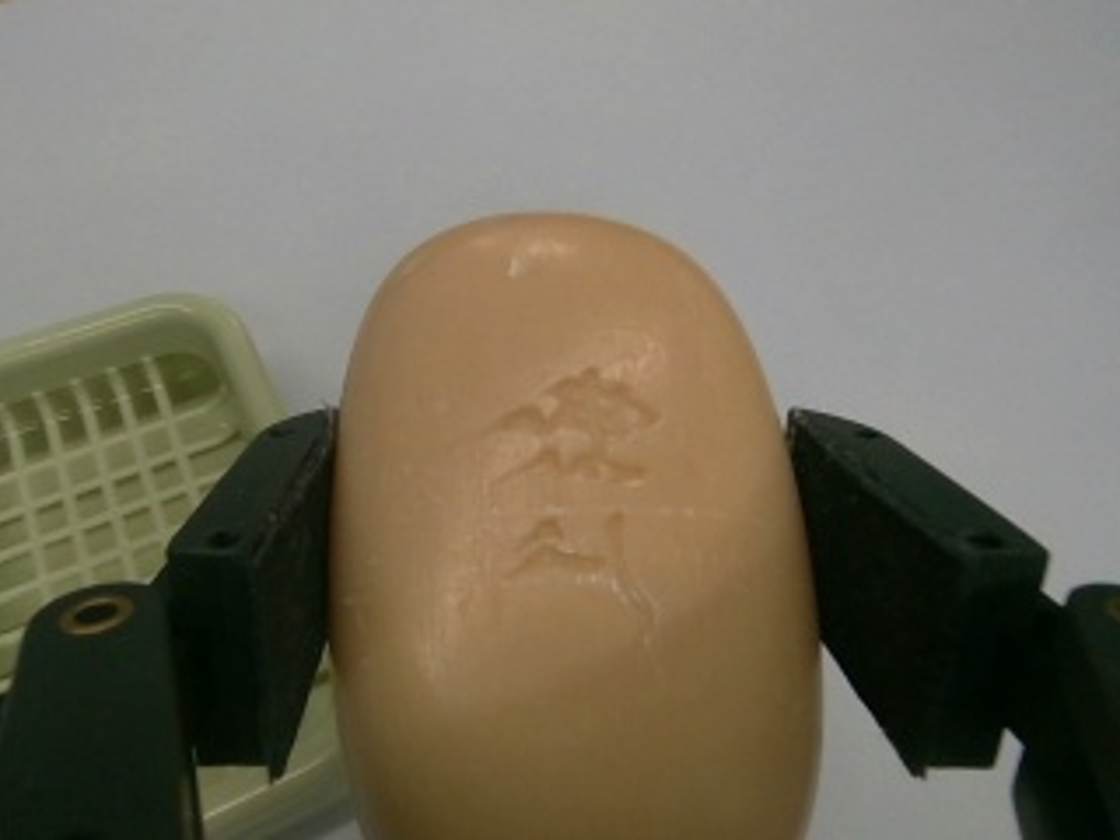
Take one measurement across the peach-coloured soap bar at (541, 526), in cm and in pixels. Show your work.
Real size ≈ 5.2 cm
Opposite edges: (334, 526), (799, 526)
Size in pixels = 799 - 334 = 465 px
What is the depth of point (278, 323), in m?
0.224
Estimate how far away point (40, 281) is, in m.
0.225
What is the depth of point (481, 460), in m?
0.081
